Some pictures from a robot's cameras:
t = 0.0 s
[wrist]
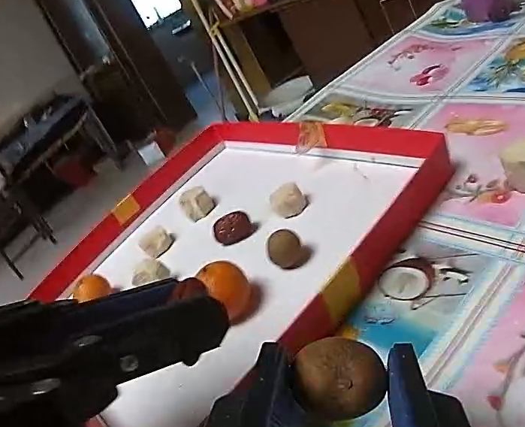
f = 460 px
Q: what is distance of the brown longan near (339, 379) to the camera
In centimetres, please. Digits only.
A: 11.4
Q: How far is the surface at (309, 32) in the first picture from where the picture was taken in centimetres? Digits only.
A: 167.5
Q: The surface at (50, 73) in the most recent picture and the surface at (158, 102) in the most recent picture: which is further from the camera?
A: surface at (50, 73) in the most recent picture
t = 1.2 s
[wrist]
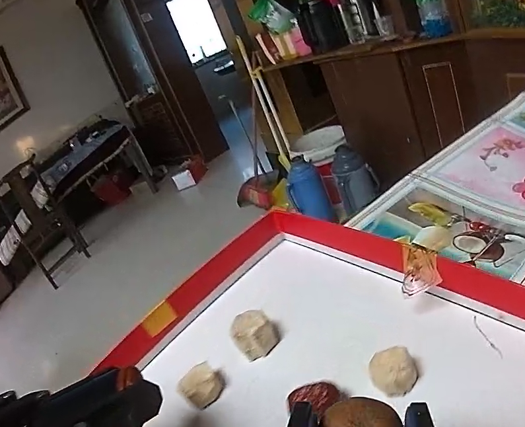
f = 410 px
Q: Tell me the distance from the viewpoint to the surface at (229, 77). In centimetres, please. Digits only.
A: 438.6
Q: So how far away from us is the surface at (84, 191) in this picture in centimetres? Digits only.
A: 391.5
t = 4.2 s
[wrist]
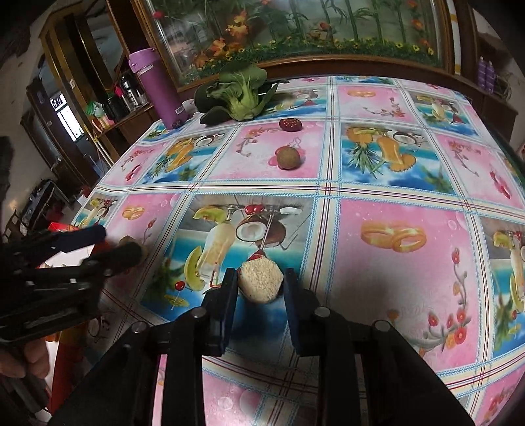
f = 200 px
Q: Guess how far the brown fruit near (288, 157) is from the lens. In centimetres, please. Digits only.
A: 18.0
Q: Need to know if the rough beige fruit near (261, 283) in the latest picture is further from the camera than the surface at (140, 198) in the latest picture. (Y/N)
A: N.
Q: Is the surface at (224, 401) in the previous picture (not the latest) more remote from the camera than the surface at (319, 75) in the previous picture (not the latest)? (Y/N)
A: N.
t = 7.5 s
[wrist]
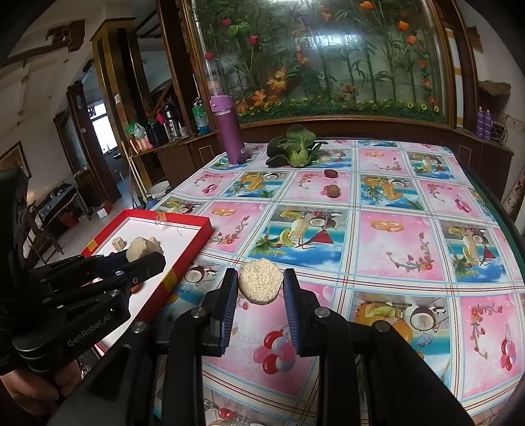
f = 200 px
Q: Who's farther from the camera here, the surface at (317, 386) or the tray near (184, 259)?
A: tray near (184, 259)
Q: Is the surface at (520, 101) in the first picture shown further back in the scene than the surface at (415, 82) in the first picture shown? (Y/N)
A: N.
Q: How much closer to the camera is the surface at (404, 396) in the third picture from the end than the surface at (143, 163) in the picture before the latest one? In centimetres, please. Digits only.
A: 15.1
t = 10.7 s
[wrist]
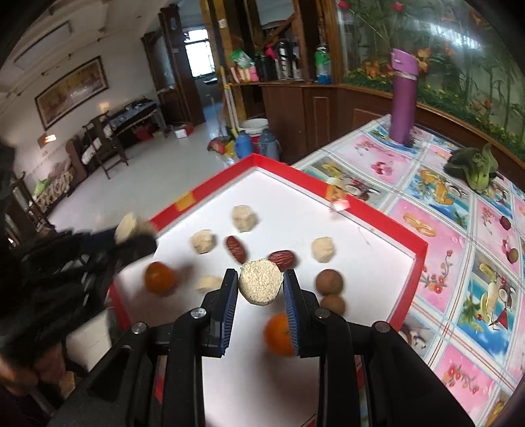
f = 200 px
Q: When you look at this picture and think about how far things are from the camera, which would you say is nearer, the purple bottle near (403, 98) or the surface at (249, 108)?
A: purple bottle near (403, 98)
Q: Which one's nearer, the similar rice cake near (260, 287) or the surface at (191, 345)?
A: surface at (191, 345)
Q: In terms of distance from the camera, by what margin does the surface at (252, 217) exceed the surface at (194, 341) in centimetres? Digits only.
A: 15.7
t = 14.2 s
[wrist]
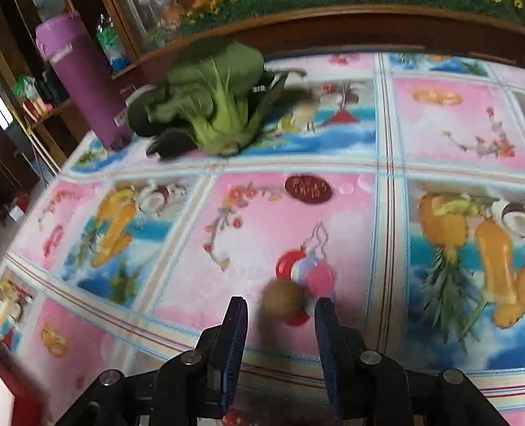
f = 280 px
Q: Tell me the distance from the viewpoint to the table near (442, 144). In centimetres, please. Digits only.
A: 18.2
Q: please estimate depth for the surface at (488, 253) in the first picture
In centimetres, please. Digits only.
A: 20.9
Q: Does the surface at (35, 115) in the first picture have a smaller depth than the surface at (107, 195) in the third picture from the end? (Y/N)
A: N.
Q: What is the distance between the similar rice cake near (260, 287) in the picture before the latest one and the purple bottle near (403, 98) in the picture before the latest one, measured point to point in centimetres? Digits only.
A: 45.8
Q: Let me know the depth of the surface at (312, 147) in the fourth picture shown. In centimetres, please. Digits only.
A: 46.7
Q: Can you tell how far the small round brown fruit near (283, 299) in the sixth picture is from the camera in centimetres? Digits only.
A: 13.9
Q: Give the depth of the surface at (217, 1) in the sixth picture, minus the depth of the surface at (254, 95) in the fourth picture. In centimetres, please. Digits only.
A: -35.3
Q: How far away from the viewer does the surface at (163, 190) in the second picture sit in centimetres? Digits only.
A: 359.2
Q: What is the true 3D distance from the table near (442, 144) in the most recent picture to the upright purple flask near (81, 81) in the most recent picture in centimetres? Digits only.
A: 39.9
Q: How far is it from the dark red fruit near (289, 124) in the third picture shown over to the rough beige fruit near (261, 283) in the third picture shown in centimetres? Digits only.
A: 20.1
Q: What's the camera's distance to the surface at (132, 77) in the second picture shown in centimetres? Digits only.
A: 437.3
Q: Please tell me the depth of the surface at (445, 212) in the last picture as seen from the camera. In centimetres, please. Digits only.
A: 14.4
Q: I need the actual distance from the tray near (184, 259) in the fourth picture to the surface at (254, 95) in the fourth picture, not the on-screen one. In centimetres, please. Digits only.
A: 132.8
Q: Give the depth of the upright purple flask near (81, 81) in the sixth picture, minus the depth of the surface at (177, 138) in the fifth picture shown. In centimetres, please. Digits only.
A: -259.8
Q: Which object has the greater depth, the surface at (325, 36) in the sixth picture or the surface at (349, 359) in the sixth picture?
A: surface at (325, 36) in the sixth picture
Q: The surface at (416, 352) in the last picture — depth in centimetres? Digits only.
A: 10.1
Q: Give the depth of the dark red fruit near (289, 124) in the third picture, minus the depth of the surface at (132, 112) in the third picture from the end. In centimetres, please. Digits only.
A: -132.7
